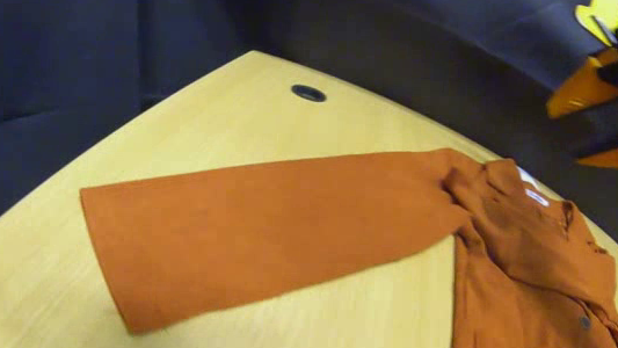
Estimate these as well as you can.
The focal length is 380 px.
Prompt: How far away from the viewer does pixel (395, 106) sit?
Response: roughly 632 millimetres

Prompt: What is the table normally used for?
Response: Working or putting things on

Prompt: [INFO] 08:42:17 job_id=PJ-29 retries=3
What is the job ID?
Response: PJ-29

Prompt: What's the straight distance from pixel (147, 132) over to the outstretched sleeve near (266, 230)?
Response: roughly 171 millimetres

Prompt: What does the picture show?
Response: A rust-orange garment lies on a pale wooden table with one wide sleeve stretched out, and part of an orange and black gripper shows at the right edge.

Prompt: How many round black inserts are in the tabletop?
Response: One

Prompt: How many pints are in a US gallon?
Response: Eight pints

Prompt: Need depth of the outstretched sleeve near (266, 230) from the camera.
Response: roughly 274 millimetres

